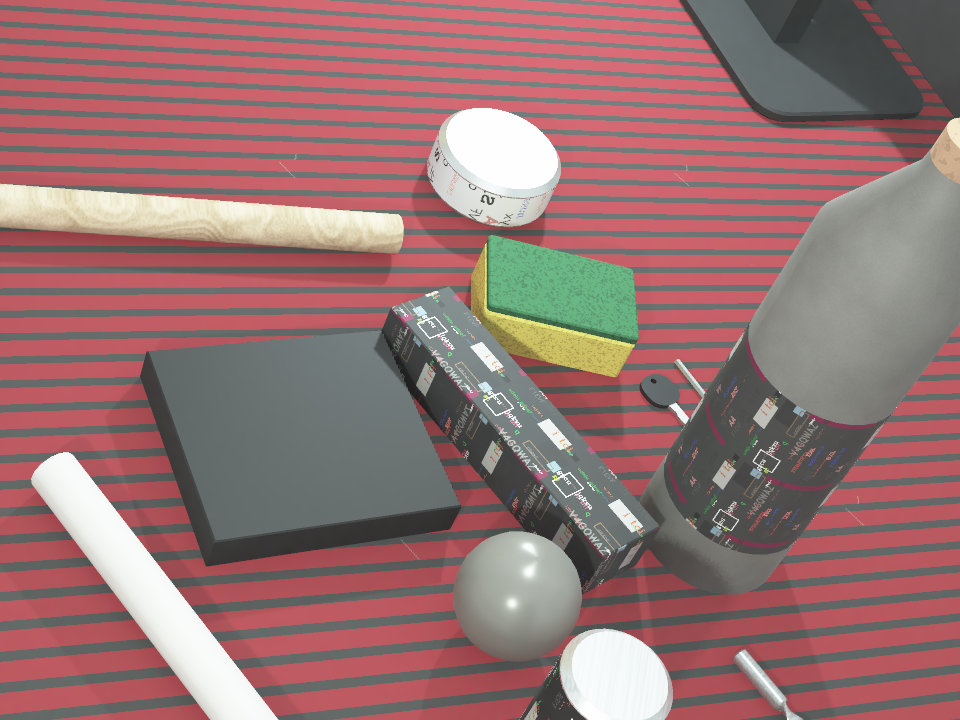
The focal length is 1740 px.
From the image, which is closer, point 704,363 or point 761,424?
point 761,424

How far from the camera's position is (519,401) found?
0.988m

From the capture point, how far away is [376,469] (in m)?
0.942

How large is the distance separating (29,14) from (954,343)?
66.4cm

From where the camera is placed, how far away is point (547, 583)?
0.873m

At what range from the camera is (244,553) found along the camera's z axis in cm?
89.7

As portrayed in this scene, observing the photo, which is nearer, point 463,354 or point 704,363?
point 463,354

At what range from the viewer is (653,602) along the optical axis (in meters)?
0.972

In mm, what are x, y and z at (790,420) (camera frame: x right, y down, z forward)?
(158, 31, 889)

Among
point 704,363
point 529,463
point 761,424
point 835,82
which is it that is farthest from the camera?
point 835,82

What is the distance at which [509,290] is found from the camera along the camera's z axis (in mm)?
1047

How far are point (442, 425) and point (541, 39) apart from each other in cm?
41.0

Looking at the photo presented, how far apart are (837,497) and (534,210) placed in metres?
0.268

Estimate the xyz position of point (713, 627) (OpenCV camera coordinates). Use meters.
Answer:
(0.130, 0.149, 0.973)

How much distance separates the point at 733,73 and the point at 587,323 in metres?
0.374

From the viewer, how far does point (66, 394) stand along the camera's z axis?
93.9 centimetres

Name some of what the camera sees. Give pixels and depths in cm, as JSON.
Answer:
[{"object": "ball", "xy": [517, 596], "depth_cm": 86.8}]

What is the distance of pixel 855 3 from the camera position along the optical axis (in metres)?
1.480
